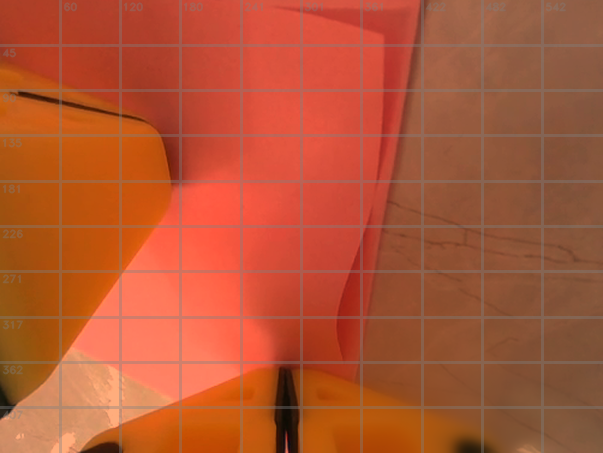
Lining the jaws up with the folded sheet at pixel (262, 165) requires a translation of 0.4cm to the left and 4.6cm up.
